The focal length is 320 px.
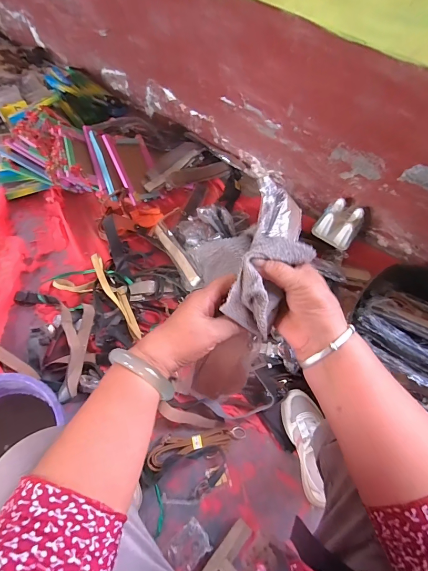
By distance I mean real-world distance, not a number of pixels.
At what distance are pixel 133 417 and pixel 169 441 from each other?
0.53 meters

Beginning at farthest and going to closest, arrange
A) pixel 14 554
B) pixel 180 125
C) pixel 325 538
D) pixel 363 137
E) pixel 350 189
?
pixel 180 125 > pixel 350 189 > pixel 363 137 > pixel 325 538 > pixel 14 554

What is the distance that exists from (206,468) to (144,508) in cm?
15.7

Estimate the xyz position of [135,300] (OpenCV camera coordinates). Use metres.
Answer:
(-0.221, 0.043, 0.907)

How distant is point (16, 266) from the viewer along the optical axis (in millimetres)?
935

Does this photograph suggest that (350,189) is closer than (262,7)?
No

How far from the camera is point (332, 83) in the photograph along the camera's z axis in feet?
2.59

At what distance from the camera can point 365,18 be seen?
0.68 metres

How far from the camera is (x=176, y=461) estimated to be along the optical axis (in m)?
0.74

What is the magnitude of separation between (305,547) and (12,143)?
1221 mm

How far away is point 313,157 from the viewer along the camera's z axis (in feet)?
3.22

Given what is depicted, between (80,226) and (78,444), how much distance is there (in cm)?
90.4

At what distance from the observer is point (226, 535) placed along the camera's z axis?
0.67 metres

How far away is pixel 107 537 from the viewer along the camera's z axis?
25.6 centimetres

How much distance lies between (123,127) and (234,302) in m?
1.02

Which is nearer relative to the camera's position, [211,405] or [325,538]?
[325,538]

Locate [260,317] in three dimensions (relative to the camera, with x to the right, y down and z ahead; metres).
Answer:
(0.046, 0.031, 0.314)

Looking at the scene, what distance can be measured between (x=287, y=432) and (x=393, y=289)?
0.47m

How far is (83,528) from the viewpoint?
0.808 ft

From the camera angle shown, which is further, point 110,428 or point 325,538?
point 325,538

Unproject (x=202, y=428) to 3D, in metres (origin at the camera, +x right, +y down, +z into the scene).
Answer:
(-0.028, 0.335, 0.751)

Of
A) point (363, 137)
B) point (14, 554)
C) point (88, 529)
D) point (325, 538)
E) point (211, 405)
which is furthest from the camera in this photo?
point (363, 137)

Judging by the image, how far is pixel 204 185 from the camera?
1.14 meters
